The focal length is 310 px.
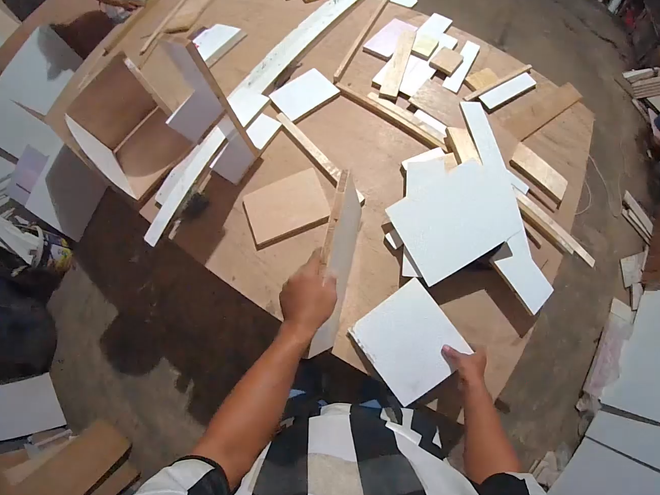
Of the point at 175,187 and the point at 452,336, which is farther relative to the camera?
the point at 175,187

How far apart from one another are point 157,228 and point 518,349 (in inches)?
41.38

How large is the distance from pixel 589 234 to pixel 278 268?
1816 mm

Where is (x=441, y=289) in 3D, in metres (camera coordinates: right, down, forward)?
(0.265, 0.099, 0.702)

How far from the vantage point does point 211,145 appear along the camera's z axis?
2.760 feet

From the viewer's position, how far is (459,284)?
0.701 metres

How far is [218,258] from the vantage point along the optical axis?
82.6cm

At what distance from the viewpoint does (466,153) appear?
29.50 inches

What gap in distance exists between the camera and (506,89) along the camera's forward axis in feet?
2.695

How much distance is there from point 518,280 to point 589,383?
52.76 inches

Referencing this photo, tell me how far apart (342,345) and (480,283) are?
373 millimetres

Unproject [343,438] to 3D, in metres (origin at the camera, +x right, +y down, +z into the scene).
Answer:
(0.017, 0.285, 0.400)

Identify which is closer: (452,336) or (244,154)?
(452,336)

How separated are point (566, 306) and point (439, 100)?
58.06 inches

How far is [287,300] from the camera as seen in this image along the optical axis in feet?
1.675

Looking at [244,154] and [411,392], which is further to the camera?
[244,154]

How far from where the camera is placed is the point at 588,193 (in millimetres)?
1409

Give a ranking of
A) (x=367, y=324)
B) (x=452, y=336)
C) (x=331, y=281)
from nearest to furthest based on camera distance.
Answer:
(x=331, y=281) < (x=452, y=336) < (x=367, y=324)

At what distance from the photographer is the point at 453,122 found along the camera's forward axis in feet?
2.624

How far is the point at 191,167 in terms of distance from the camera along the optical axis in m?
0.827

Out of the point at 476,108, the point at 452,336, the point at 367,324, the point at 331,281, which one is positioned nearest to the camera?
the point at 331,281

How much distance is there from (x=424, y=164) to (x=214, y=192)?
0.587 m

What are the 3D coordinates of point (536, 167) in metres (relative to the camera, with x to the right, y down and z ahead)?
(0.599, -0.236, 0.741)
